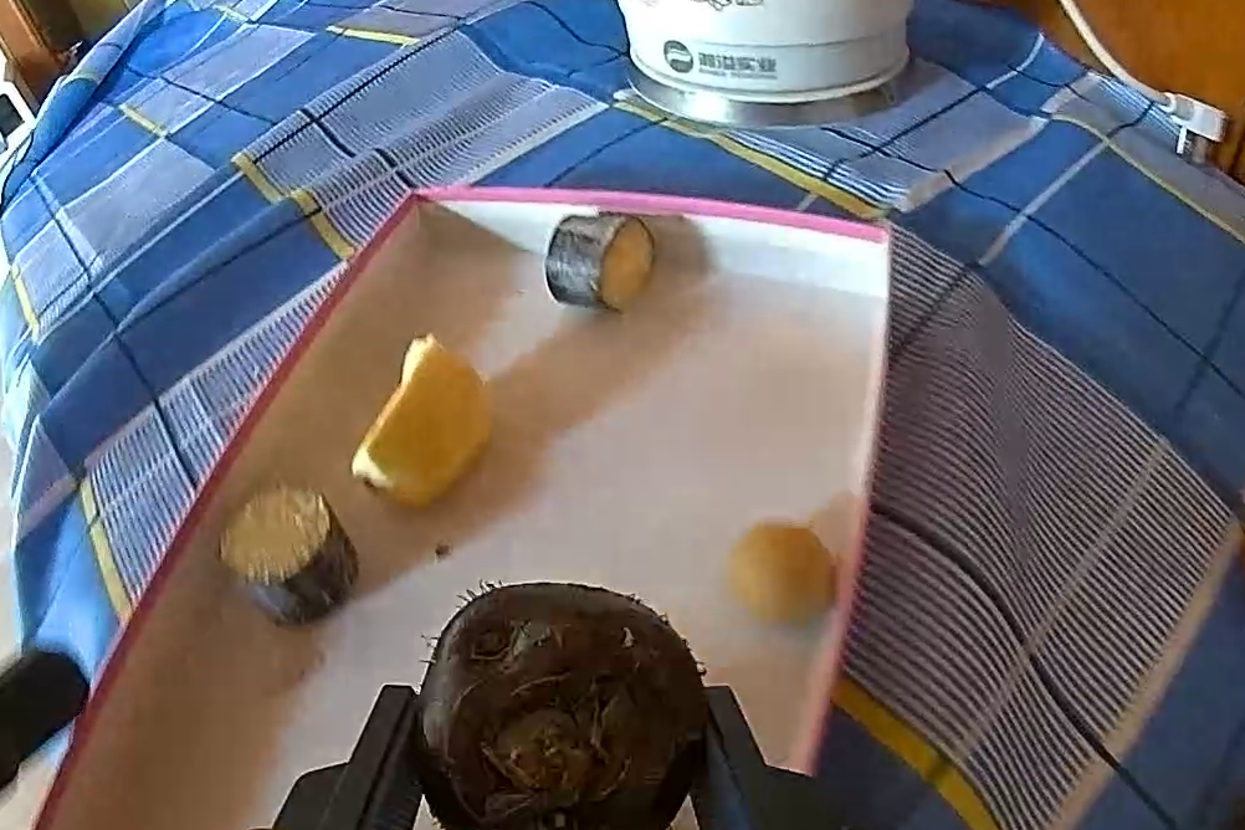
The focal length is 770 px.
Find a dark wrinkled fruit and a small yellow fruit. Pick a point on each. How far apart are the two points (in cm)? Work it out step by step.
Dark wrinkled fruit: pixel (559, 701), depth ≈ 10.1 cm
Small yellow fruit: pixel (780, 567), depth ≈ 17.8 cm
Difference across the image ≈ 5.5 cm
Depth difference = 17.8 − 10.1 = 7.7 cm
Distance = √(difference across the image² + depth difference²) = √(5.5² + 7.7²) = 9.5 cm
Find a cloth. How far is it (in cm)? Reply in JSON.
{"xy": [1126, 354], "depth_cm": 21.3}
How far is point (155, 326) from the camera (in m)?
0.30
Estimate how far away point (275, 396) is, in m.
0.24
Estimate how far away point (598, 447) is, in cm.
23.3
